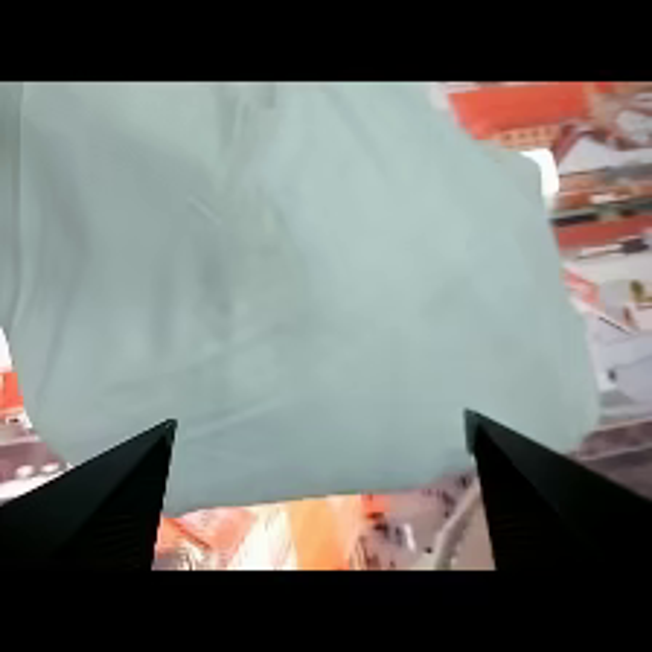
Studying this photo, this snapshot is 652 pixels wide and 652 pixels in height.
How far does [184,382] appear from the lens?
0.324 metres

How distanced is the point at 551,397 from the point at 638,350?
53 millimetres

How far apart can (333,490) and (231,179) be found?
0.156 m

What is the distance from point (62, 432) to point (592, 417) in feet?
0.834

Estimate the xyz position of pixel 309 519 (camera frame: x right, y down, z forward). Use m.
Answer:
(0.003, 0.084, 0.324)

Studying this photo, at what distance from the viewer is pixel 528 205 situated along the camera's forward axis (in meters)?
0.361

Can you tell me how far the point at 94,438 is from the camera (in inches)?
12.60

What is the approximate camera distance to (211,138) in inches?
13.44

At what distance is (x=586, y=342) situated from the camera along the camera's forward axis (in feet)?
1.152

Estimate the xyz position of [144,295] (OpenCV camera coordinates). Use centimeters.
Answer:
(-7.5, -2.0, 32.9)

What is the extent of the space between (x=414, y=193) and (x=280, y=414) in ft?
0.425

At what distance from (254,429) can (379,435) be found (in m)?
0.059

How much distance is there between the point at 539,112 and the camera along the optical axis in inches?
14.57

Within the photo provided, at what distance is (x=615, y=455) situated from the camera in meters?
0.343

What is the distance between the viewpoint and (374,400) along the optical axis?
1.091 feet

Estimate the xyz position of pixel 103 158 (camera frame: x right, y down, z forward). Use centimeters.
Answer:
(-9.7, -8.6, 33.7)

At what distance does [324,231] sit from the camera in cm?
34.0

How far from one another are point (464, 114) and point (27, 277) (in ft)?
0.770
